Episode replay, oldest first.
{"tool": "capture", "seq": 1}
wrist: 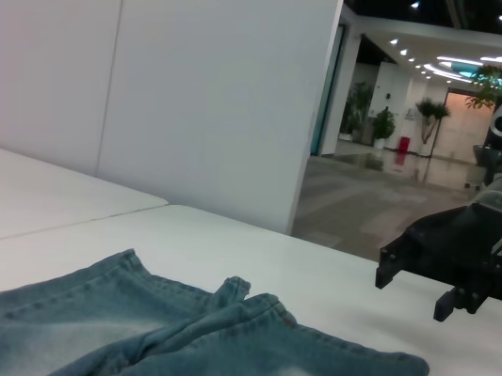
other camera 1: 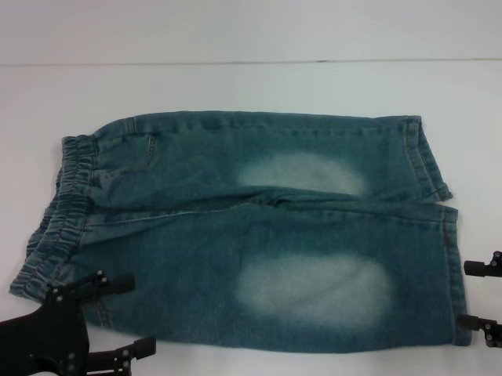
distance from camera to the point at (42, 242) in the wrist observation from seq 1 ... 666 mm.
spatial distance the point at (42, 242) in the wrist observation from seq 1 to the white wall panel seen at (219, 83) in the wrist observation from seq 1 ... 441 mm.
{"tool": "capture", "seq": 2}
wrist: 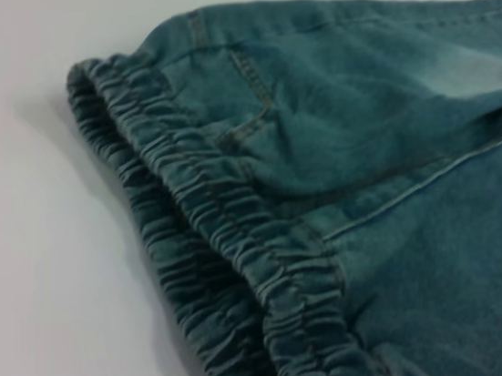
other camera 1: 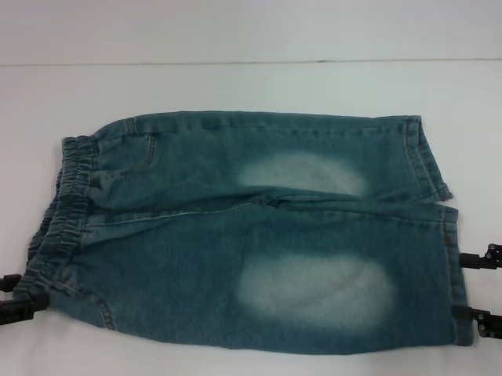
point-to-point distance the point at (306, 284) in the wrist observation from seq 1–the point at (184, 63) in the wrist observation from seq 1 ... 490 mm.
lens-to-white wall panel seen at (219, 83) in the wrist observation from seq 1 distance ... 984 mm.
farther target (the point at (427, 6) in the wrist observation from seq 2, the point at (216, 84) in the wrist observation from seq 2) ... The point at (427, 6) in the wrist observation from seq 2.
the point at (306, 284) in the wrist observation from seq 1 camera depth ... 699 mm.
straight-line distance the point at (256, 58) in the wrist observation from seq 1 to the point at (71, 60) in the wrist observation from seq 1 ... 370 mm.
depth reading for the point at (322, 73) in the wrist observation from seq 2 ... 337 mm.
